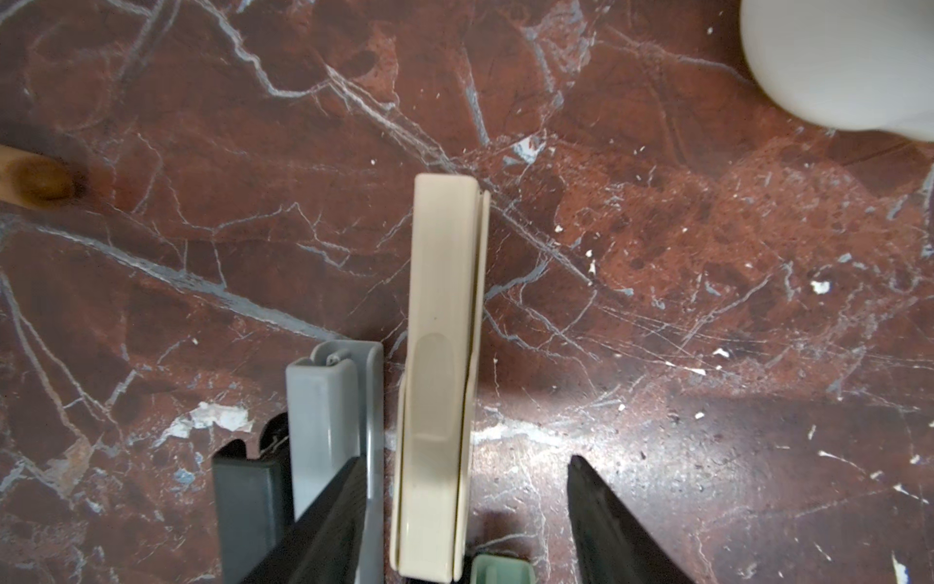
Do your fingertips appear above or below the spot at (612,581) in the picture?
Above
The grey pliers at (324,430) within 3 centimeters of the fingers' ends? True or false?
False
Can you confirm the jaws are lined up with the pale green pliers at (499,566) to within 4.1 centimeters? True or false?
False
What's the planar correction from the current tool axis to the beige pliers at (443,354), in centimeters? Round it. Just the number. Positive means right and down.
-1, -2
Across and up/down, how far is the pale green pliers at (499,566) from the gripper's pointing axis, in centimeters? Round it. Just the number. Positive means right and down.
2, 8
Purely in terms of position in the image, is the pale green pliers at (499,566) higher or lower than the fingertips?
Lower
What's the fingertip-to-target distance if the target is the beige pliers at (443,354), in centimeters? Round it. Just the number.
3
